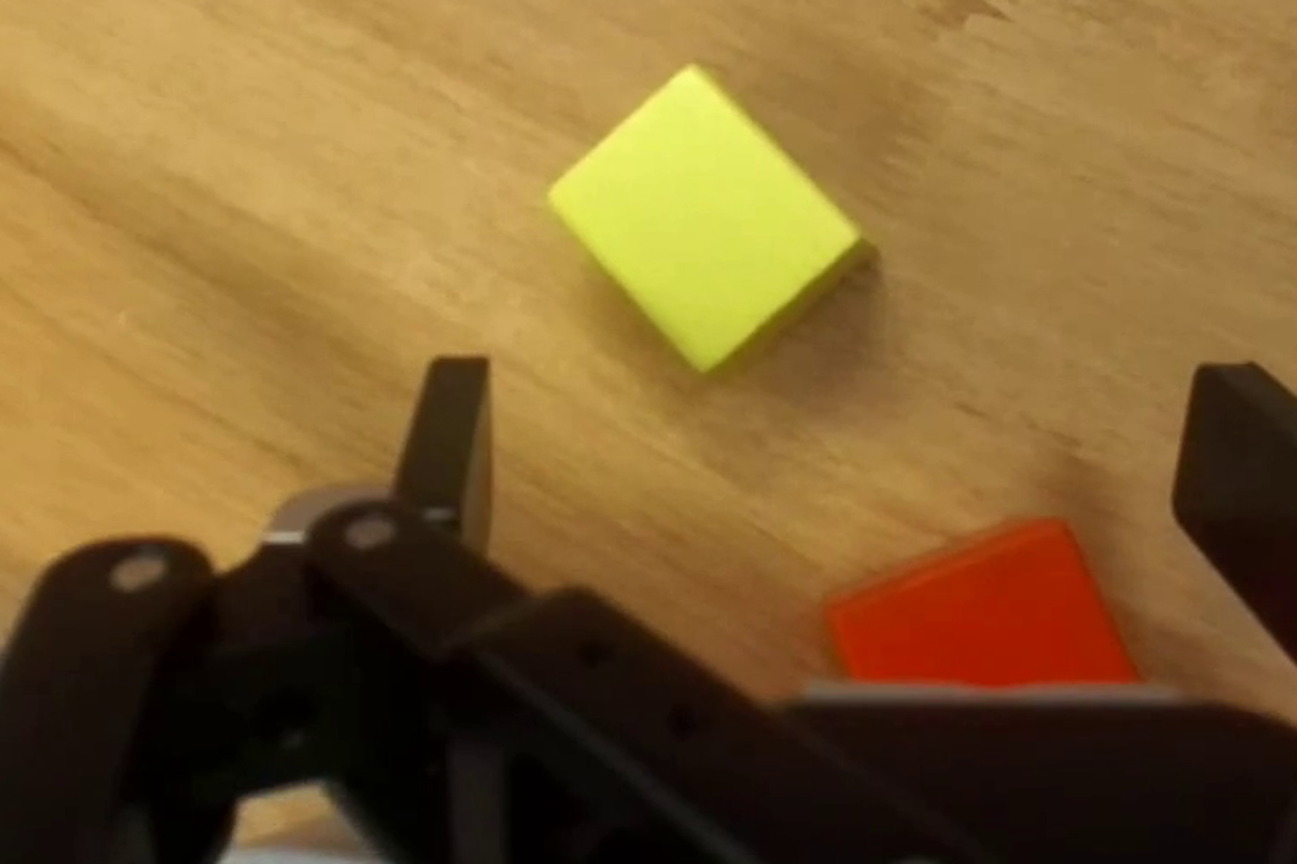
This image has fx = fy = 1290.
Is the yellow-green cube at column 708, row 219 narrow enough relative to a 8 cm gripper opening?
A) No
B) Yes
B
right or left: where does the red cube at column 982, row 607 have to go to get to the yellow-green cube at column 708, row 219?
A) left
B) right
A
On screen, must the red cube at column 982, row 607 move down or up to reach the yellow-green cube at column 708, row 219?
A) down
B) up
B
